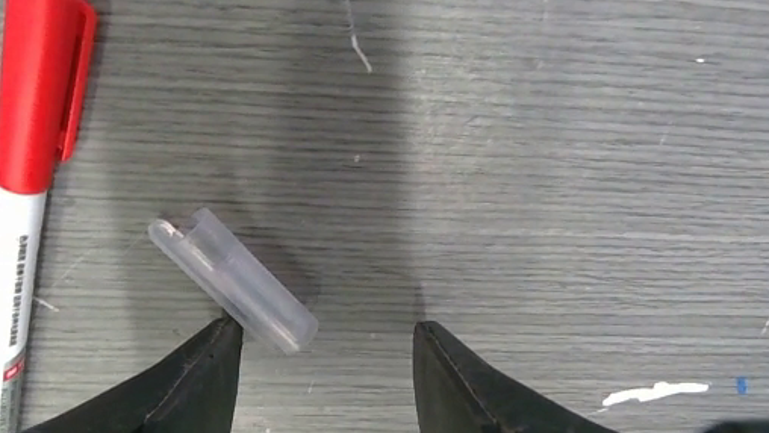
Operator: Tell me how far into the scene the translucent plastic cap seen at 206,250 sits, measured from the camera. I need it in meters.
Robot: 0.138 meters
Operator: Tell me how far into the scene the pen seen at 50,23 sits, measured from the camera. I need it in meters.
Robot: 0.103 meters
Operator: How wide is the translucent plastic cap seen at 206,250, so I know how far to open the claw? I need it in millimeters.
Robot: 15 millimeters
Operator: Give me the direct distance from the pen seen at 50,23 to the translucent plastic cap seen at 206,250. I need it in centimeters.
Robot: 5.6 centimeters
